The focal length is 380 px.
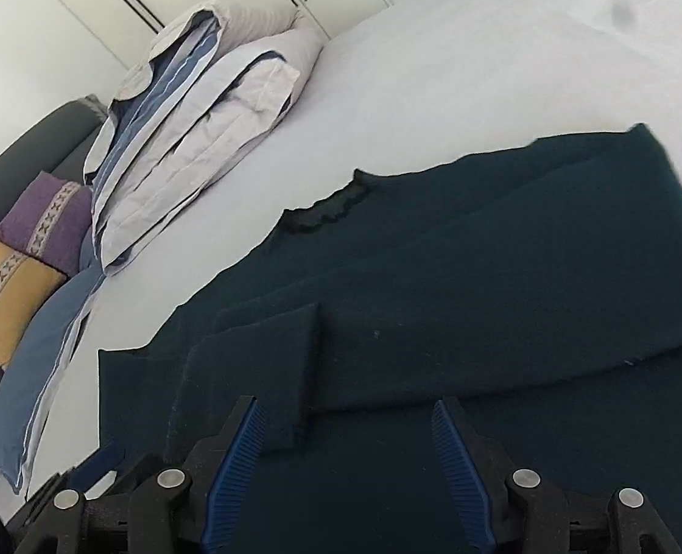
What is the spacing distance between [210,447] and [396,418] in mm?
110

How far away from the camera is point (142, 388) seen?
1.088ft

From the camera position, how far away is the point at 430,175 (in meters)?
0.293

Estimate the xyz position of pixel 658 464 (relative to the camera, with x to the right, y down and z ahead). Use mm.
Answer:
(116, 64, 89)

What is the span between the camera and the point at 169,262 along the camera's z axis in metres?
0.559

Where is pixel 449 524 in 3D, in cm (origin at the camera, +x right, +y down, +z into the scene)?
(4.4, 9.9, 12.6)

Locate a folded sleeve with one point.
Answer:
(267,369)

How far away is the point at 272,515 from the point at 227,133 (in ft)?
2.229

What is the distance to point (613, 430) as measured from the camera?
0.110 m

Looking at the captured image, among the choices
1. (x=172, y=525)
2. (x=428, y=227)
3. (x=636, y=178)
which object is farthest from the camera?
(x=428, y=227)

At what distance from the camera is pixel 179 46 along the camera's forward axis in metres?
0.755

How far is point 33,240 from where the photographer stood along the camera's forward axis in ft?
3.561

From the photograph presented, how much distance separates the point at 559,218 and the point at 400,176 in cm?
15.4

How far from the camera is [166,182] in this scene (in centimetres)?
72.6

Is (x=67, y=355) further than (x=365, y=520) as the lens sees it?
Yes

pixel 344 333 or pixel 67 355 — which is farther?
pixel 67 355

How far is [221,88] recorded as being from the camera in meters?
0.671

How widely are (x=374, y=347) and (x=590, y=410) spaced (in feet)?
0.385
